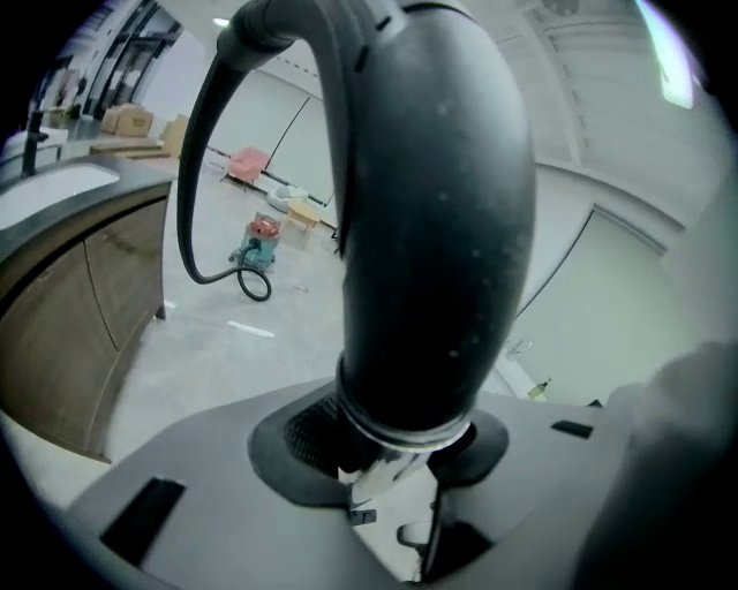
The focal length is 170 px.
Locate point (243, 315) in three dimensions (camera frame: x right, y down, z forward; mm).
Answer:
(-862, 130, 1012)

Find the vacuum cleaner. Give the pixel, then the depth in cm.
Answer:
(260, 240), 126.5 cm

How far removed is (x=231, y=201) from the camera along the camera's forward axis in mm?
2143

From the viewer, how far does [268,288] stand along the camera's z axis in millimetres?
1305

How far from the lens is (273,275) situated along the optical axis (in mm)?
1536

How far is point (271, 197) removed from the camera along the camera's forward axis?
295.5cm

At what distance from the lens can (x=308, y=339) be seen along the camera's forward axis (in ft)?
4.045

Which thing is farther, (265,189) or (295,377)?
(265,189)

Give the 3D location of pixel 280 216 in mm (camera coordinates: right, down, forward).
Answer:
(-1738, -1514, 2915)

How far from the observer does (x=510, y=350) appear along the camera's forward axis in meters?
1.203

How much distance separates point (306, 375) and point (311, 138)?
4.635 metres

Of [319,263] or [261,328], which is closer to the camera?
[261,328]

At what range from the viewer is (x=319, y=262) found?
2407mm

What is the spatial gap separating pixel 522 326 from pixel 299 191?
4430 mm

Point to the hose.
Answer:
[189,173]

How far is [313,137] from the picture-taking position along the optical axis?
3023 millimetres

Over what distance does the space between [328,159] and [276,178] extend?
4.224ft

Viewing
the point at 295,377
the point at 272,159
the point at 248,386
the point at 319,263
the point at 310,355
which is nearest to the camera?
the point at 248,386

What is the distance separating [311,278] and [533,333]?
7.671 feet
